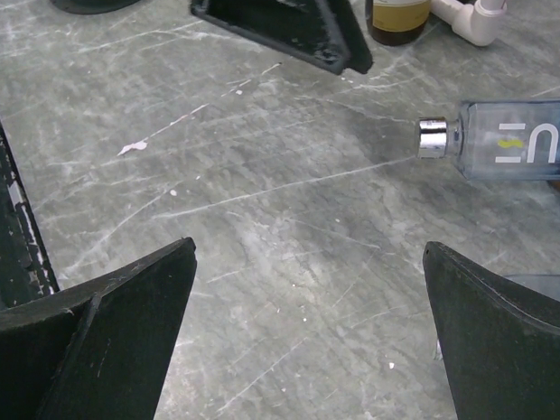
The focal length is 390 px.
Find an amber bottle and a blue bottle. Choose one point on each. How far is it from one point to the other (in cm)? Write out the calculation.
Amber bottle: pixel (404, 11), depth ≈ 42.7 cm
Blue bottle: pixel (547, 140), depth ≈ 28.7 cm
Gap across the image ≈ 18.0 cm
Depth gap = 42.7 - 28.7 = 14.0 cm
Total distance = sqrt(gap across the image^2 + depth gap^2) = sqrt(18.0^2 + 14.0^2) = 22.8 cm
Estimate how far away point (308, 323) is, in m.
0.331
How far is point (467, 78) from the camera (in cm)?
44.0
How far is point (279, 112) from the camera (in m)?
0.440
